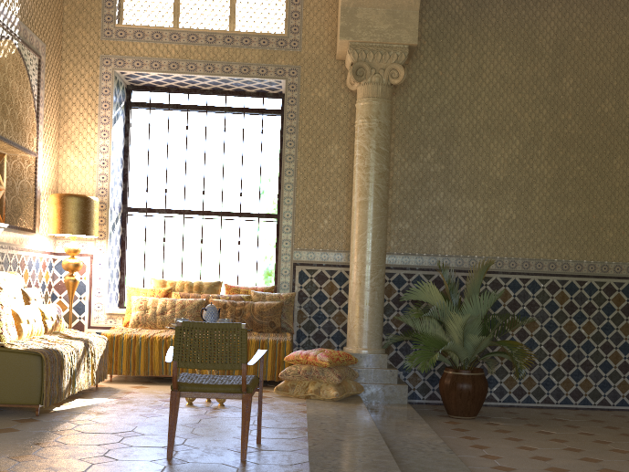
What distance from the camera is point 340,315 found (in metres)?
13.5

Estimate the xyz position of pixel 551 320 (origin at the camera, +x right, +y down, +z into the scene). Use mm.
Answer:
(4051, 1444, 13577)

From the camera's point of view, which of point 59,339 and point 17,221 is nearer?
point 59,339

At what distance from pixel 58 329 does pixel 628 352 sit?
30.3 ft

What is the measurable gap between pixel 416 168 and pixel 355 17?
2646 millimetres

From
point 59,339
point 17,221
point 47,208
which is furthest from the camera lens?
point 47,208

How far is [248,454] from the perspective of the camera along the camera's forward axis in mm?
7270

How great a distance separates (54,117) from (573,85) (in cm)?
861

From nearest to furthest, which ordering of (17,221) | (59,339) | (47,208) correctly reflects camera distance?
(59,339) < (17,221) < (47,208)

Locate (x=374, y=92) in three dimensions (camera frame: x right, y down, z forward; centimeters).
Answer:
(95, -222, 1283)

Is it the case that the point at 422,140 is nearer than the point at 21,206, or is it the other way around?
the point at 21,206

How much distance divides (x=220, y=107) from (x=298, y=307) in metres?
3.90

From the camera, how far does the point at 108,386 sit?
1156cm

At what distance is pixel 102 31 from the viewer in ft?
45.1

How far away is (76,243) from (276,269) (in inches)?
134

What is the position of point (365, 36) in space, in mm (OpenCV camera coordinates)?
(792, -3036, 12680)

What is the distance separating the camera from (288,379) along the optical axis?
1121cm

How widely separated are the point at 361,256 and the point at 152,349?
138 inches

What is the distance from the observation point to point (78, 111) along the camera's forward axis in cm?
1366

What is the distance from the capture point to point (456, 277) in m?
13.6

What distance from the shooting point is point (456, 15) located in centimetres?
1387

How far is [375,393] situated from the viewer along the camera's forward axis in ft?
39.9

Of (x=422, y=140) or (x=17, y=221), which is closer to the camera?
(x=17, y=221)
